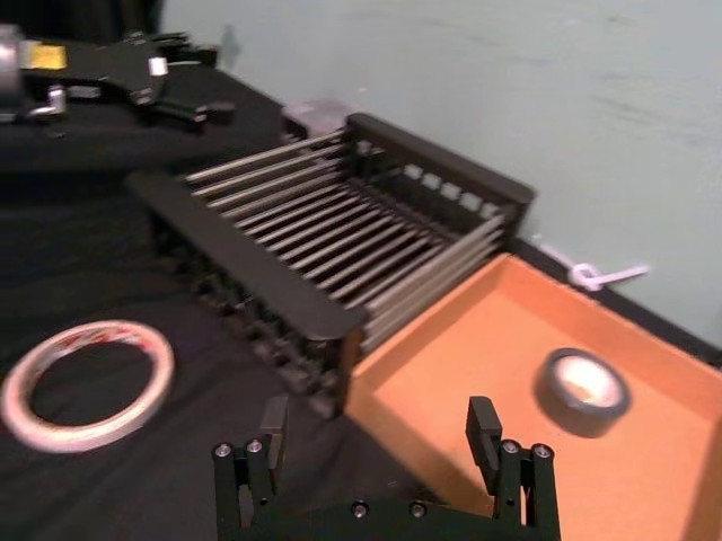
How far back from the lens is the point at <279, 307>?
Options: 24 cm | 15 cm

24 cm

In this picture, how far from the camera is the point at <359, 45>?
Options: 57 cm | 91 cm

57 cm

Need depth of the point at <415, 227> from the camera.
Options: 15 cm | 9 cm | 45 cm | 26 cm

45 cm

How far away from the viewer does the point at <288, 228> sit?
Options: 23 cm | 79 cm | 43 cm

43 cm

